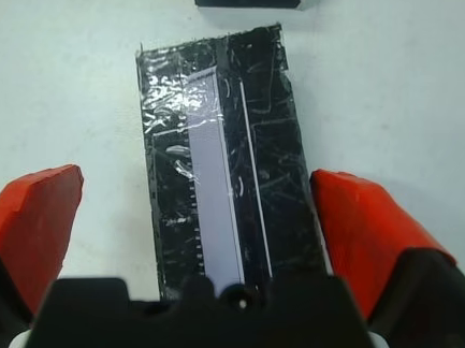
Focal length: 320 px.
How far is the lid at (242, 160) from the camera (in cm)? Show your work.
Actual span ≈ 5.1 cm
Edges: (148, 178), (302, 149)
Span in the image = √((302 − 148)² + (178 − 149)²) = 157 px
Depth = focal length × actual span / span in the image = 320 × 5.1 / 157 = 10.4 cm
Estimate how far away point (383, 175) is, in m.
0.123
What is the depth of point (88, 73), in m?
0.145
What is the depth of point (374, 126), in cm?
12.6
